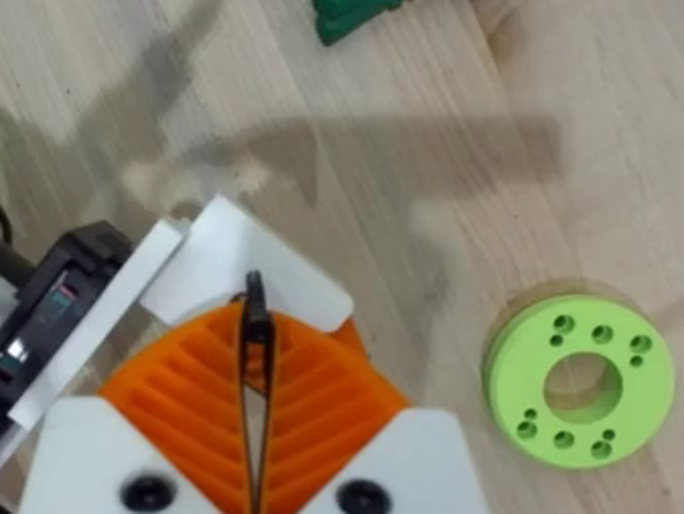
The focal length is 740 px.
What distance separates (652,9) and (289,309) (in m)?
0.260

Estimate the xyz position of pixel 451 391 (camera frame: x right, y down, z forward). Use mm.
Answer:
(55, 69, 392)

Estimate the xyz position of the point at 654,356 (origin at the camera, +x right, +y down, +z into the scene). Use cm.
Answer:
(14.5, 4.8, 37.3)

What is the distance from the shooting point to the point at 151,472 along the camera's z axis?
0.421ft

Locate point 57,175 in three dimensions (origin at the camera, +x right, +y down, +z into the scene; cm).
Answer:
(-14.6, -4.2, 36.7)

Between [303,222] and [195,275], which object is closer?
[195,275]

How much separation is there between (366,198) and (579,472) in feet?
0.595

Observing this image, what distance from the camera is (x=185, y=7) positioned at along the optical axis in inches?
14.16

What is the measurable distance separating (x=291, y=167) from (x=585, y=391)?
0.186 meters

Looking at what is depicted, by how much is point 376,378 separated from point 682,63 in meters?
0.282

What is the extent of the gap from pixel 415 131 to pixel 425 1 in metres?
0.060

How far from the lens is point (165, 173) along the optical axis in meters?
0.370

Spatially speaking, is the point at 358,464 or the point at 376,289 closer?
the point at 358,464

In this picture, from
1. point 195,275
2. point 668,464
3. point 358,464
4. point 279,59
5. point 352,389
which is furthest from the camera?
point 668,464

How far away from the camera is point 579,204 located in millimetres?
382

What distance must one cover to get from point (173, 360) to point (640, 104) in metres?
0.292

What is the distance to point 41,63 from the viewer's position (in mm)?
359

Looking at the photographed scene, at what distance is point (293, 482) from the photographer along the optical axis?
136 millimetres

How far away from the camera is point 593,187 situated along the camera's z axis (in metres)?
0.382

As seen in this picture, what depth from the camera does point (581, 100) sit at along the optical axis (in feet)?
1.233

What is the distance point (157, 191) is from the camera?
0.370 meters

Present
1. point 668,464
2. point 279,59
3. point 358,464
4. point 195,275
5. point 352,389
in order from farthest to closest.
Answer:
point 668,464, point 279,59, point 195,275, point 352,389, point 358,464
